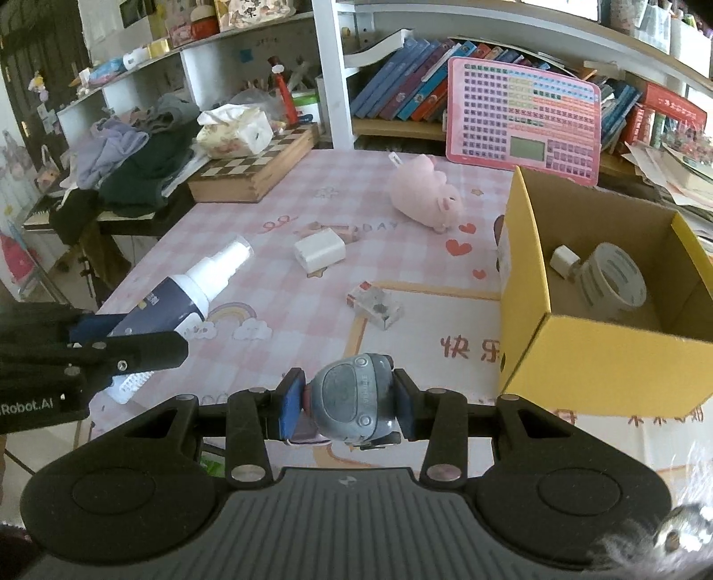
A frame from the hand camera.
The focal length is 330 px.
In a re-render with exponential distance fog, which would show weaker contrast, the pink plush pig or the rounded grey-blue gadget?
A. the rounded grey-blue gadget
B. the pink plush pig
B
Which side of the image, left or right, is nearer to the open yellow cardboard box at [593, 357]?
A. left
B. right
B
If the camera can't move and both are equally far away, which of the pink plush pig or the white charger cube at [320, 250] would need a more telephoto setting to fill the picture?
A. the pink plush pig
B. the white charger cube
B
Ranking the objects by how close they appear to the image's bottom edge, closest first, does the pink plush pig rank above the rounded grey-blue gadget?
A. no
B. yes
A
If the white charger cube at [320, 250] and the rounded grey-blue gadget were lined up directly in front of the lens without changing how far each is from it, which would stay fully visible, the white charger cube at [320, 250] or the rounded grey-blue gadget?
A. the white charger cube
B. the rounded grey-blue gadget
B
